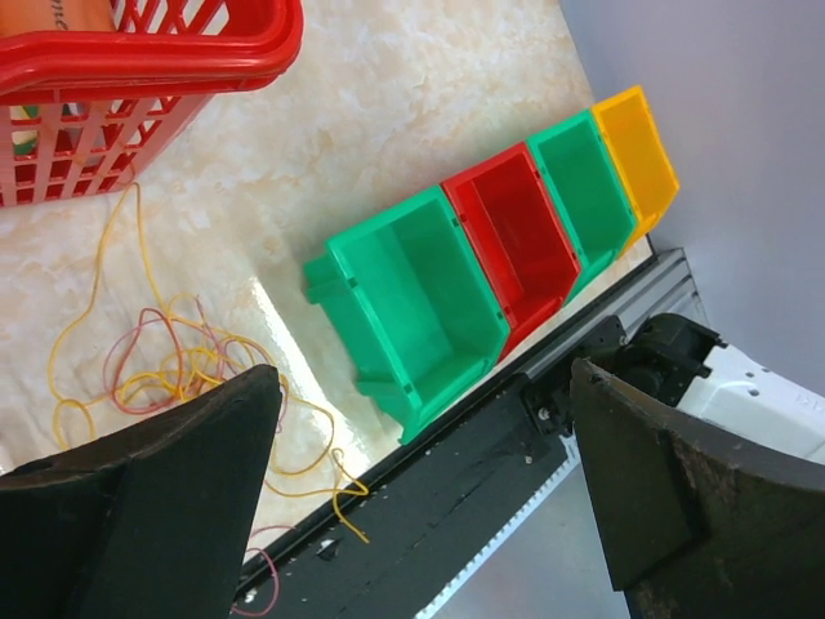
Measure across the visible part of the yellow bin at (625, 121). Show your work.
Real size ≈ 17.1 cm
Opposite edges: (622, 93), (654, 224)
Apparent size = √((654 - 622)² + (224 - 93)²) = 135 px
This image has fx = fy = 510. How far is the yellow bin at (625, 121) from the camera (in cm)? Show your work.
Depth = focal length × real size / apparent size = 510 × 17.1 / 135 = 64.6 cm
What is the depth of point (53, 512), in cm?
6.0
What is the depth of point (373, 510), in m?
0.432
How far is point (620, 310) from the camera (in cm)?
66.5
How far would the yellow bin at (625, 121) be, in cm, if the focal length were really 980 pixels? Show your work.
Depth = focal length × real size / apparent size = 980 × 17.1 / 135 = 124.1 cm
